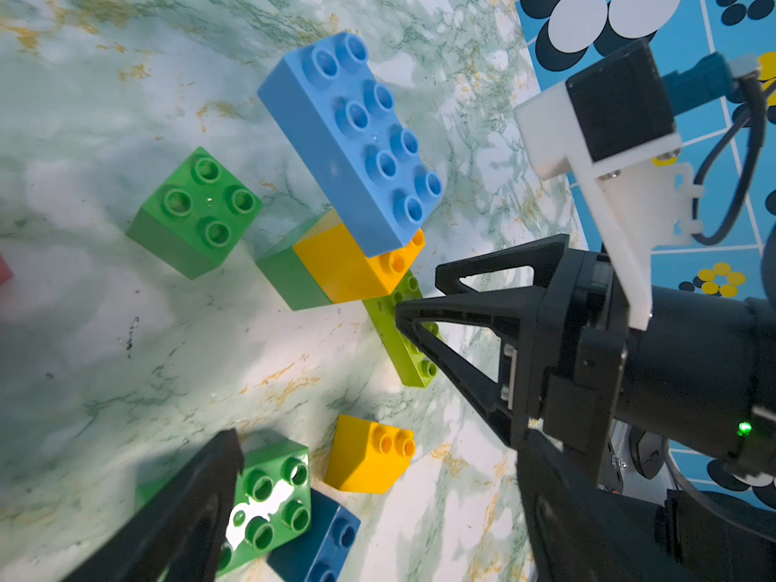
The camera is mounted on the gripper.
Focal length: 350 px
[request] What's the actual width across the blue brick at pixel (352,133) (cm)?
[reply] 3.6 centimeters
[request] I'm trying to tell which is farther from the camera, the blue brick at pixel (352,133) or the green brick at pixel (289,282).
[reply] the green brick
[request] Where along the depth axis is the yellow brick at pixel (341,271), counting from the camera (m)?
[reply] 0.141 meters
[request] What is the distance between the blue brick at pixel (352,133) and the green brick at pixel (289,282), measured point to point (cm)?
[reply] 8.9 centimeters
